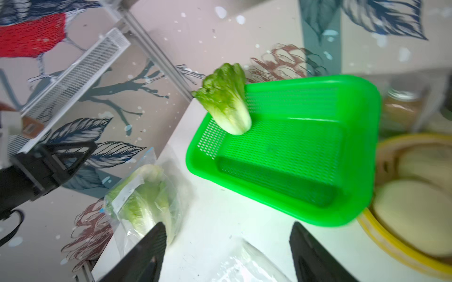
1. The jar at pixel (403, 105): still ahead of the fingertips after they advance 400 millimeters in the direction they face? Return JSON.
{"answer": false}
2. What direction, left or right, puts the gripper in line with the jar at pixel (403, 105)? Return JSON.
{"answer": "right"}
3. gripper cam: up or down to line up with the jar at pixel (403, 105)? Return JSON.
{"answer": "up"}
